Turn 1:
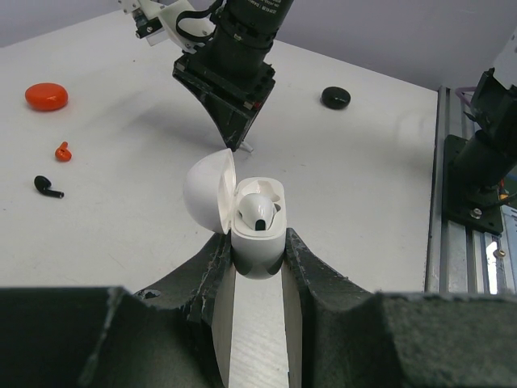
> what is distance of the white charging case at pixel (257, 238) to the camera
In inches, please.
I'd estimate 4.3 in.
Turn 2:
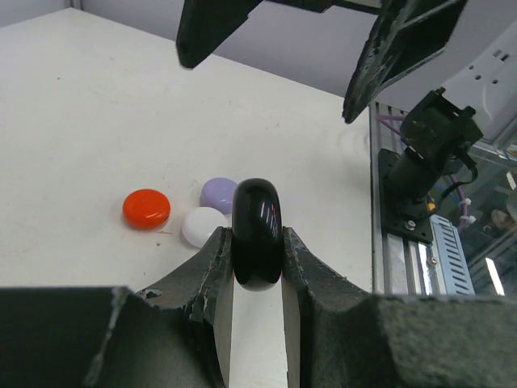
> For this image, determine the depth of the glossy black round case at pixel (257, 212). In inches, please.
Somewhere near 4.9 in.
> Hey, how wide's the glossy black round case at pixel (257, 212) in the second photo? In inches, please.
My estimate is 0.8 in.
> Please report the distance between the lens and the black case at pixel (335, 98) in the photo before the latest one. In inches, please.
I'd say 20.5 in.
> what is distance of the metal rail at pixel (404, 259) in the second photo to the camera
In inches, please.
About 15.6 in from the camera.
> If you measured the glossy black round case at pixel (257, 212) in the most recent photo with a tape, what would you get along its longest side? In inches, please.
My estimate is 1.8 in.
